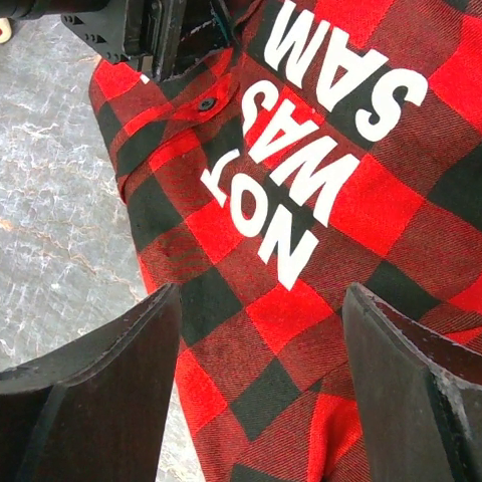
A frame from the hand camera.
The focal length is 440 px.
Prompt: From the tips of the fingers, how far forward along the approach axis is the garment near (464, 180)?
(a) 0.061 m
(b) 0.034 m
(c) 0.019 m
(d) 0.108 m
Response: a

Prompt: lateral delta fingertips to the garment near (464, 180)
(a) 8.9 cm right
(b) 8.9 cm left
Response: a

